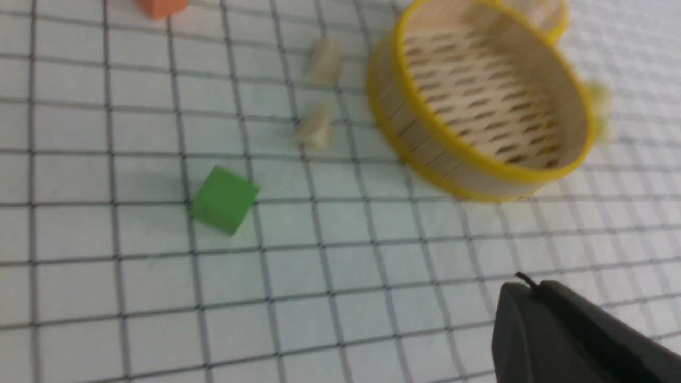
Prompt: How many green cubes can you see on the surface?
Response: I can see one green cube.

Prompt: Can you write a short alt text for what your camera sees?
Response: A blurry view of a round yellowish container, a few small objects and part of a black gripper over a white surface with a grid of lines.

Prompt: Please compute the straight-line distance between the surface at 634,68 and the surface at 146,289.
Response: ~72.3 cm

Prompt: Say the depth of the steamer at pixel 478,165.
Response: ~40.7 cm

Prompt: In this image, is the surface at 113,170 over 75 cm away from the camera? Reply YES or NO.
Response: NO

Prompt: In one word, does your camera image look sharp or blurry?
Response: Blurry

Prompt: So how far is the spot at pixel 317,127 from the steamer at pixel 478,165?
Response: ~14.1 cm

